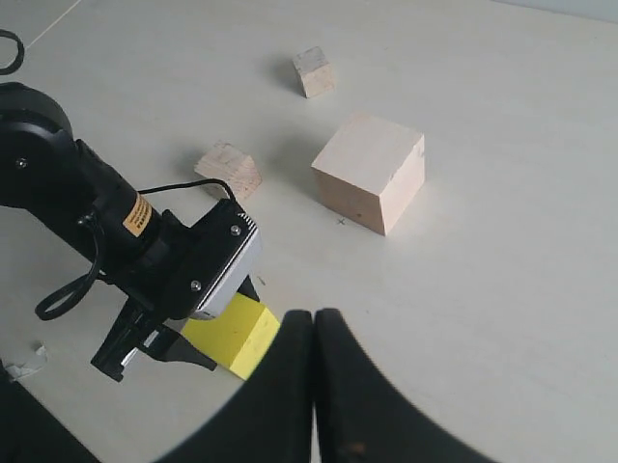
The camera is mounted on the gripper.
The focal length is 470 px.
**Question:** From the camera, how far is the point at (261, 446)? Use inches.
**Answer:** That's 2.5 in.

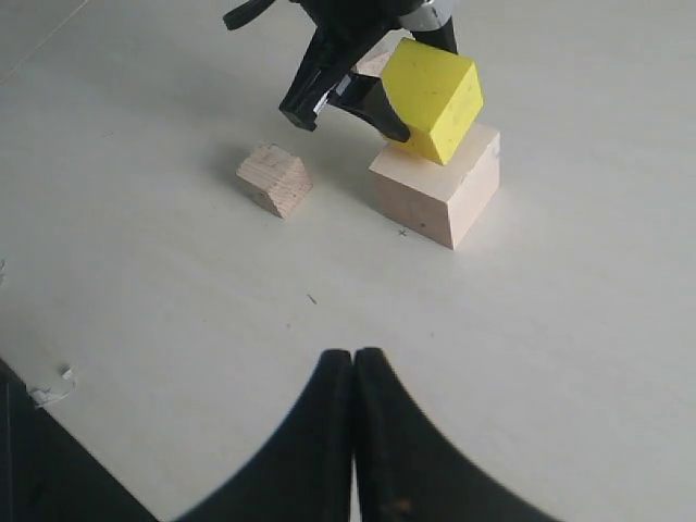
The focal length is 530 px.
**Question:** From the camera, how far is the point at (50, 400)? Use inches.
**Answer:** That's 20.0 in.

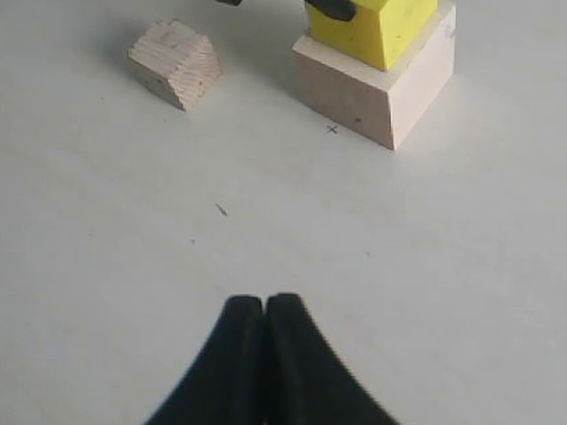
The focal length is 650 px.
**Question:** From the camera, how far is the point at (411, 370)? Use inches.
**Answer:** That's 16.7 in.

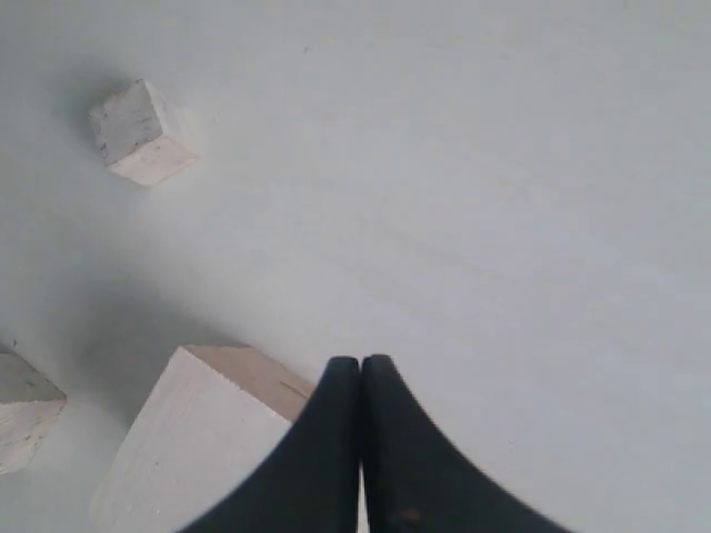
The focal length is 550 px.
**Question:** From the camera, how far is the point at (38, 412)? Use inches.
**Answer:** That's 12.6 in.

